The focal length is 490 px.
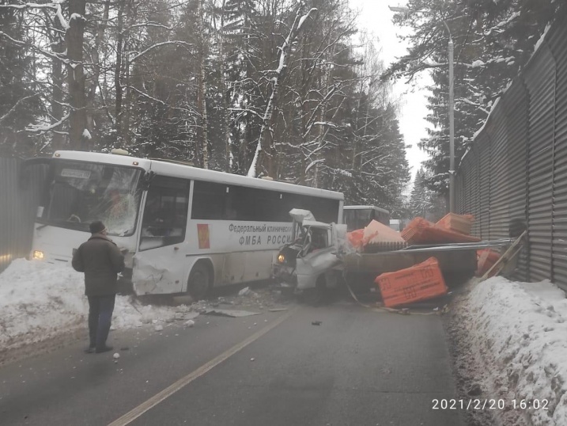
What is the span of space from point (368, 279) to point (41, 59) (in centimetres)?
1825

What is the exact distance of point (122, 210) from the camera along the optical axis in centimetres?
969

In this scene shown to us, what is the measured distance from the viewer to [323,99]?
2411 centimetres

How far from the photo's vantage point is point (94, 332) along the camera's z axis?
7076 mm

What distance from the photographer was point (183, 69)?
2243 centimetres

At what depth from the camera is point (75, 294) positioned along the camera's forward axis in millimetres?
8638

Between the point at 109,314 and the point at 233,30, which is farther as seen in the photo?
the point at 233,30

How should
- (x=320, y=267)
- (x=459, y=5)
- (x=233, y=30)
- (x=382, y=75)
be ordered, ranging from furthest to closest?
(x=233, y=30)
(x=382, y=75)
(x=320, y=267)
(x=459, y=5)

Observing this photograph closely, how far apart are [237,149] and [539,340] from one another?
83.1 ft

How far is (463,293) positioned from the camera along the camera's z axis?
1057cm

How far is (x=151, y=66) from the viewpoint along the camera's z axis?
1725 centimetres

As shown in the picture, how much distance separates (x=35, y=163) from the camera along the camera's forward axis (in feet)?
34.1

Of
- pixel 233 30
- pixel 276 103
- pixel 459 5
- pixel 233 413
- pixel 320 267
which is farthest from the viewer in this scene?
pixel 233 30

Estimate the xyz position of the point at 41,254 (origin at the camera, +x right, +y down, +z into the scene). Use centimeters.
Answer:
(-485, 83, 988)

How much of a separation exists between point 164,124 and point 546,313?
23623mm

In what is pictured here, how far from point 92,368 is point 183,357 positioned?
45.1 inches

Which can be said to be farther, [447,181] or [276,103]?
[447,181]

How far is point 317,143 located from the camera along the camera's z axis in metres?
24.4

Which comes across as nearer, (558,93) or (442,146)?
(558,93)

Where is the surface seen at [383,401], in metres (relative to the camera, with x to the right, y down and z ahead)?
(0.99, 1.86, 4.85)

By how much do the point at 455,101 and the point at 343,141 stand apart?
7597 mm

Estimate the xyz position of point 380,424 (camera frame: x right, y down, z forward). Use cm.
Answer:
(85, 184, 430)

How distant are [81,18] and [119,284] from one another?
360 inches
